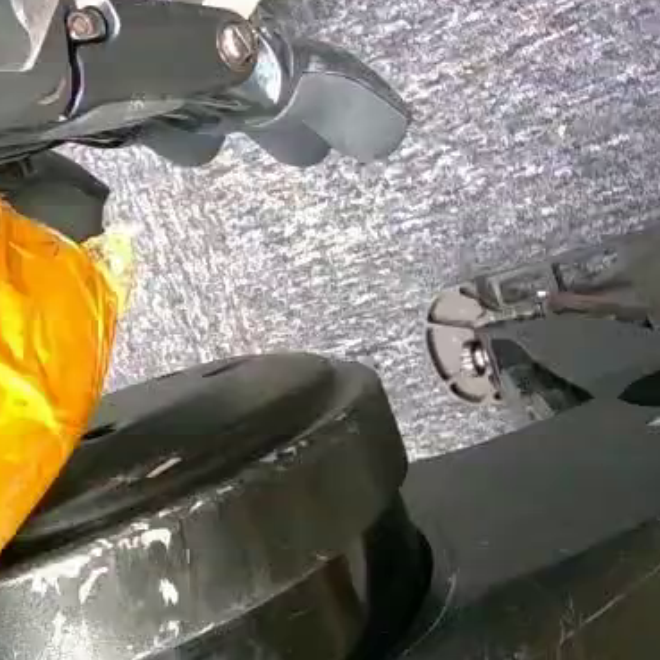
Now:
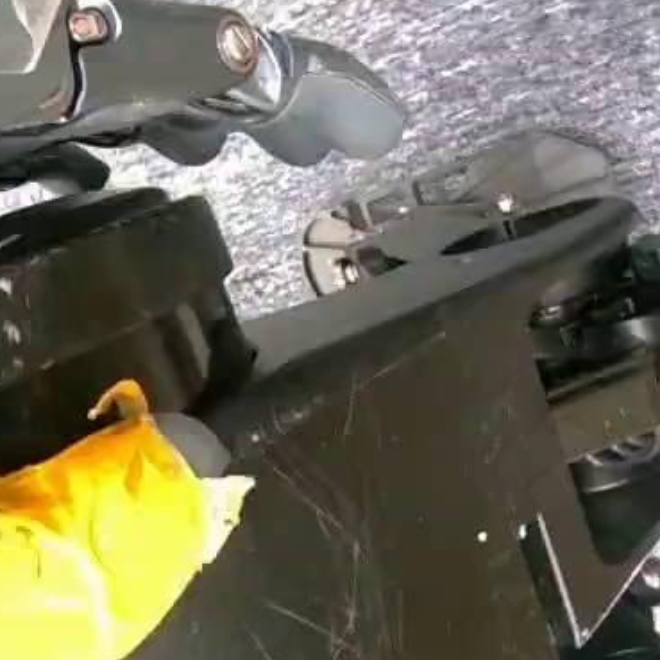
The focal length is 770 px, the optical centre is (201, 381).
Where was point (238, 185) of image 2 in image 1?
[359, 254]
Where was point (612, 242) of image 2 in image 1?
out of view
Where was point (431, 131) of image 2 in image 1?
[575, 208]
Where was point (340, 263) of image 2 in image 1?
[469, 346]
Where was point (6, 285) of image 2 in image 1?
[164, 534]
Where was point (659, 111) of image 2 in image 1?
out of view
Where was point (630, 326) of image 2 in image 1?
out of view
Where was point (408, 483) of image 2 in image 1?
out of view
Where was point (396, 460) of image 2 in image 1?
out of view
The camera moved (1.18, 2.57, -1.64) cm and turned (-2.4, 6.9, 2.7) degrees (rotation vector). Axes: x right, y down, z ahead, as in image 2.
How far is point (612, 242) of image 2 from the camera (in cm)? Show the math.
Same point in image 1: out of view, so can't triangulate
Estimated depth: about 16.0 cm
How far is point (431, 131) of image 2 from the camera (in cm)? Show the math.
Same point in image 1: (575, 208)
Lens distortion: small
With the camera's turn undone = (575, 208) rotated by (2.4, -6.9, -2.7) degrees = (461, 168)
Parallax in y = 168 - 131 = 37 px
Pixels from centre = 168 - 381 = -213 px
Depth = (focal length * move down - pixels from centre * move ahead) / parallax = (770 * 2.57 - (-213) * (-1.64)) / 37 = (1978.9 - 349.32) / 37 = 1629.58 / 37 = 44.0 cm
